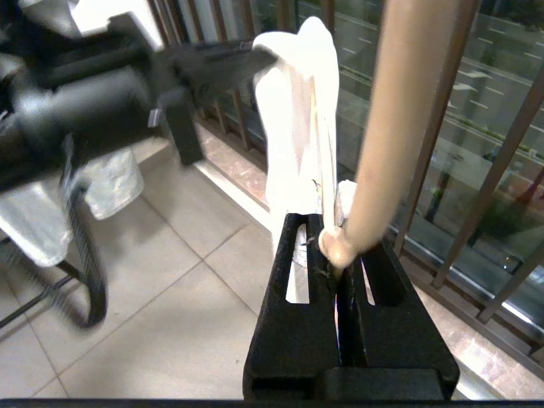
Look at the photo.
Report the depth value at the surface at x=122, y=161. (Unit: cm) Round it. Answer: 115 cm
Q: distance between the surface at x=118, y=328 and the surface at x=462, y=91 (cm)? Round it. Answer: 135 cm
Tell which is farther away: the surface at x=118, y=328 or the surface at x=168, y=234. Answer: The surface at x=168, y=234
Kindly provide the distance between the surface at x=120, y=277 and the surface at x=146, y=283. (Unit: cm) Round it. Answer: 12 cm
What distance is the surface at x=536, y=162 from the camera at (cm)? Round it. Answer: 56 cm
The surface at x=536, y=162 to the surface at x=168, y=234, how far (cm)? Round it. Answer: 138 cm
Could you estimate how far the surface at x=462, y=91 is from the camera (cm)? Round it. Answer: 58 cm
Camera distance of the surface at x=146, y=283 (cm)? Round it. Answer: 149 cm
